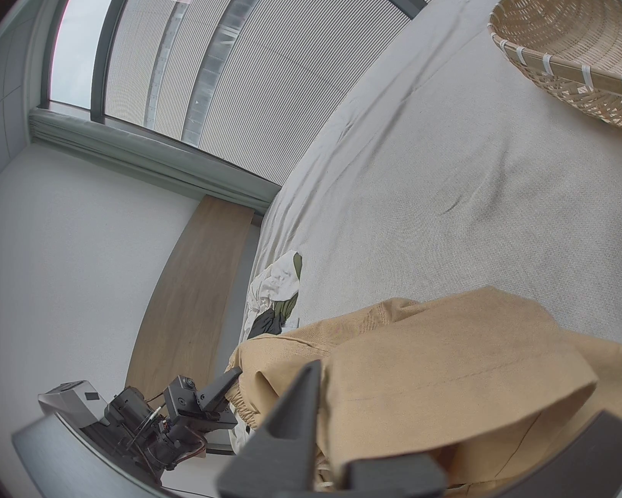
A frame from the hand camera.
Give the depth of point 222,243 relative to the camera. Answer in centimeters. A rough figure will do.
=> 119 cm.
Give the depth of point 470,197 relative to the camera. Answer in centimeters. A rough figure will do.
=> 17 cm.
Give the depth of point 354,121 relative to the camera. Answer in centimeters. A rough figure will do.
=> 57 cm.
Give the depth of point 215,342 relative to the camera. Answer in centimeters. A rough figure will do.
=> 86 cm.
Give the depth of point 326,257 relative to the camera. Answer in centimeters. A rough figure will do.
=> 43 cm.
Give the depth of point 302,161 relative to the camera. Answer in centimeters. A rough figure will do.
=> 104 cm.
